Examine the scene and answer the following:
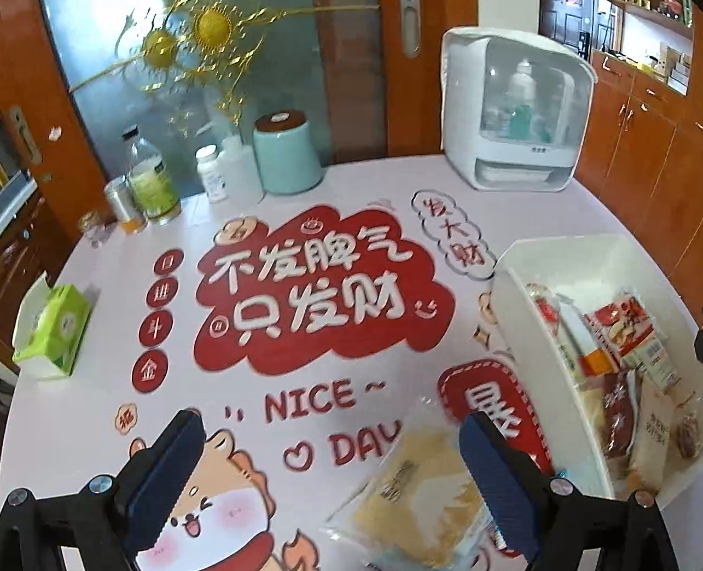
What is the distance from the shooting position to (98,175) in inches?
19.91

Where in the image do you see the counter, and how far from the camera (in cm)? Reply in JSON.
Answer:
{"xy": [221, 215], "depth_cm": 54.2}

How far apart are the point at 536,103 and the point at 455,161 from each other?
7.67 inches

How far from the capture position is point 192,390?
321 mm

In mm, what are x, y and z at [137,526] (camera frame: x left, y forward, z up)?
(50, 52, -55)

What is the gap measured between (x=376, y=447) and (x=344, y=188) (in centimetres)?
42.9

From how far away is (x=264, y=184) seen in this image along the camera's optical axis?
0.55 meters

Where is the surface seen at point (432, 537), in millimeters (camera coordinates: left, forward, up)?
(-66, 198, -189)

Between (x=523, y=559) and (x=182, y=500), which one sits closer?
(x=523, y=559)

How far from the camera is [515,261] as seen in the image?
13.71 inches

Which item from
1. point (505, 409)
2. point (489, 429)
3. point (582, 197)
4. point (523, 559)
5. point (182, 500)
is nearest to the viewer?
point (489, 429)

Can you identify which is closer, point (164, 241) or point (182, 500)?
point (182, 500)

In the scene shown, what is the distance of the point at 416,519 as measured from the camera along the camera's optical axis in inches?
8.27

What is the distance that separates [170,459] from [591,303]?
483 millimetres

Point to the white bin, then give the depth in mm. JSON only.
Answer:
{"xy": [544, 347], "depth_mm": 261}

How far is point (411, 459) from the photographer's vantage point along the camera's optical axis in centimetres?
24.2

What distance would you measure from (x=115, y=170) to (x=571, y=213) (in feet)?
2.88

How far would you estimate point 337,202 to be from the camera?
0.54m

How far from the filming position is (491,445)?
8.4cm
